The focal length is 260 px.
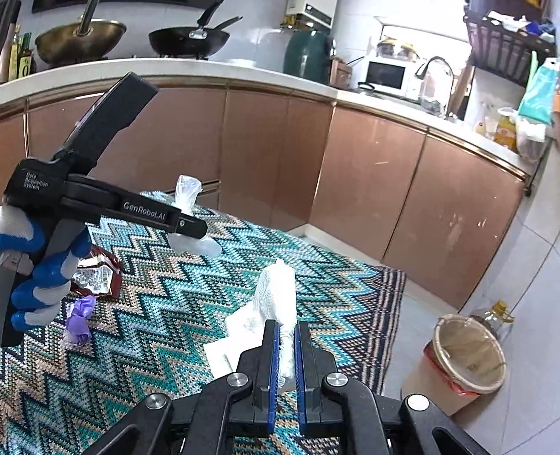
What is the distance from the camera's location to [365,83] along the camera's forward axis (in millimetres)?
1293

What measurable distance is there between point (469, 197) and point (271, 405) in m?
1.066

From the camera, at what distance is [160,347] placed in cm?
24.3

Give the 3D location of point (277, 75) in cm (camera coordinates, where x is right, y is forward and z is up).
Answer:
(-1.2, 79.2, 52.2)

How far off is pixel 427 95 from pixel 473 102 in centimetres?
28.6

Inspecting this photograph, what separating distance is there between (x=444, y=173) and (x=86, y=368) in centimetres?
114.6

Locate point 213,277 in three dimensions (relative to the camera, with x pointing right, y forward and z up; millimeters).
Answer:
(-94, 361, -69)

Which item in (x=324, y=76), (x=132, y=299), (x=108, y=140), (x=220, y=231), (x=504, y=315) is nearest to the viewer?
(x=108, y=140)

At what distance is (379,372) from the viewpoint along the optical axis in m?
0.248

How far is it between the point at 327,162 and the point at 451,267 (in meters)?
0.743

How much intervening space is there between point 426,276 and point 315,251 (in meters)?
0.841

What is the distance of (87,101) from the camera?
0.421 metres

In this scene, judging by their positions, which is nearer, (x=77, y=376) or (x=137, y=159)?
(x=77, y=376)

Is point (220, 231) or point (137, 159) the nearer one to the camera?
point (220, 231)

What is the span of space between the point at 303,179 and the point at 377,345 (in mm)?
991

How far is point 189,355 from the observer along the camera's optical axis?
244mm

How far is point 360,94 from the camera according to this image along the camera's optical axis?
1014mm

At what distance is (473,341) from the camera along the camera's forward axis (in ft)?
1.935

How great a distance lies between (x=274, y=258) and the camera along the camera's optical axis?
0.418 meters

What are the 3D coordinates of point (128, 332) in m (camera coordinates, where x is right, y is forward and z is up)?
(-0.177, 0.249, -0.115)

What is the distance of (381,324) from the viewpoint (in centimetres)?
31.6

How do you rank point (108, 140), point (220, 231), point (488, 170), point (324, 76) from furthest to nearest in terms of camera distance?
1. point (324, 76)
2. point (488, 170)
3. point (220, 231)
4. point (108, 140)
